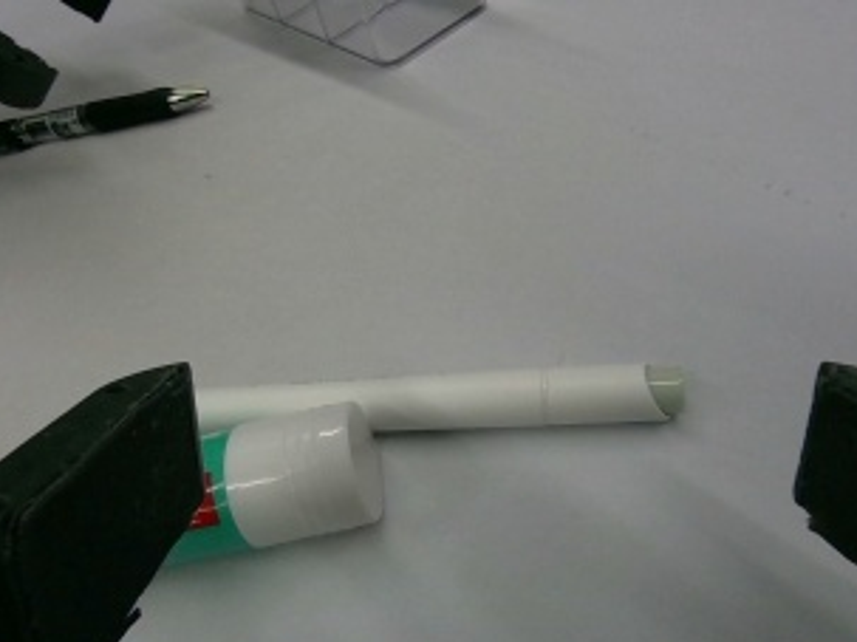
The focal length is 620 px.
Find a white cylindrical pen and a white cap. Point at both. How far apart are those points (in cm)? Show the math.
White cylindrical pen: pixel (592, 394), depth ≈ 13.6 cm
White cap: pixel (301, 459), depth ≈ 11.9 cm
Offset in the image plane ≈ 6.1 cm
Depth offset = 13.6 - 11.9 = 1.7 cm
Distance = sqrt(offset in the image plane^2 + depth offset^2) = sqrt(6.1^2 + 1.7^2) = 6.3 cm
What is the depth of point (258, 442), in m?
0.12
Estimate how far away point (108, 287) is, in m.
0.20
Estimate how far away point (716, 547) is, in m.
0.12
